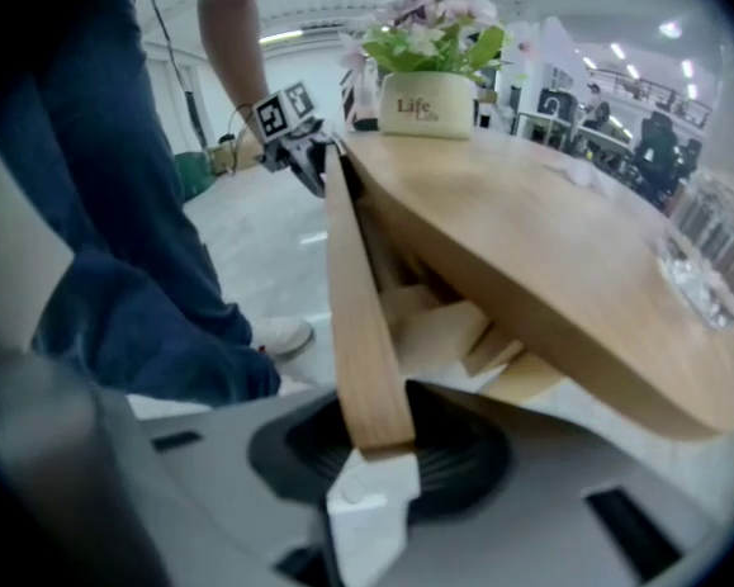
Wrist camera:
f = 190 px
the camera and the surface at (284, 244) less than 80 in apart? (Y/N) Y
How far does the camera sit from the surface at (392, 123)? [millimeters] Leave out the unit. 192
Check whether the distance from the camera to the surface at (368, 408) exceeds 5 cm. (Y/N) Y
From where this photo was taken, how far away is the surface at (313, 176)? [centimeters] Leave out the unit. 29.1
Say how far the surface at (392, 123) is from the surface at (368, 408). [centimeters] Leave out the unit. 29.3
